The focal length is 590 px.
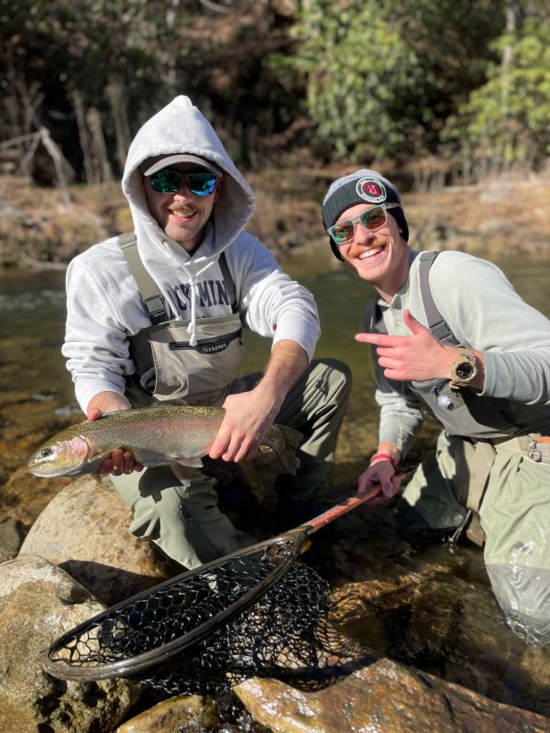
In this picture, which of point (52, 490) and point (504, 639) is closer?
point (504, 639)

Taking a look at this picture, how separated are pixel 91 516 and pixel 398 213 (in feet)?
8.22

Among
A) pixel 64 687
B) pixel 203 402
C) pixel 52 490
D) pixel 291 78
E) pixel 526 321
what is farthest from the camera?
pixel 291 78

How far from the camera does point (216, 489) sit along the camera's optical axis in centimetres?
390

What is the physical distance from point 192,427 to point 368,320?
146 centimetres

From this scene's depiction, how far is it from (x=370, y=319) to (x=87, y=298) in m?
1.68

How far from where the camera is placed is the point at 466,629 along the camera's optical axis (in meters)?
3.05

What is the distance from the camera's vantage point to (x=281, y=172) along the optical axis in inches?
786

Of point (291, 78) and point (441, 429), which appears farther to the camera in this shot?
point (291, 78)

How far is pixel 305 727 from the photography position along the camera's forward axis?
7.48ft

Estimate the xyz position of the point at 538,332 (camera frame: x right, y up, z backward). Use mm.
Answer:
(1266, 165, -2826)

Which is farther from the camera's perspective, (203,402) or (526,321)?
(203,402)

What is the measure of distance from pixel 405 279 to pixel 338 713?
2148 millimetres

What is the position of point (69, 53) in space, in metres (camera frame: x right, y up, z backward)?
(-6.91, 10.51, -19.75)

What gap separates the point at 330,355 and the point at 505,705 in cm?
559

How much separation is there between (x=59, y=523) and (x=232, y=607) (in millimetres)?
1724

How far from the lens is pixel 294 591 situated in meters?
2.81

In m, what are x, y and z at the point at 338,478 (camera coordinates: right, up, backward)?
(0.49, -0.87, -4.54)

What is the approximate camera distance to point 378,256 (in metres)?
3.19

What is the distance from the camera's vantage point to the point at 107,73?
19.7 metres

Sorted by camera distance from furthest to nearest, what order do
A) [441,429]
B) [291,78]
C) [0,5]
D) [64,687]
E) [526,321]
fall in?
[291,78] > [0,5] > [441,429] > [526,321] > [64,687]

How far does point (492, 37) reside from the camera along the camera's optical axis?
22234mm

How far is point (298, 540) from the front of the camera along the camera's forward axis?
8.98 feet
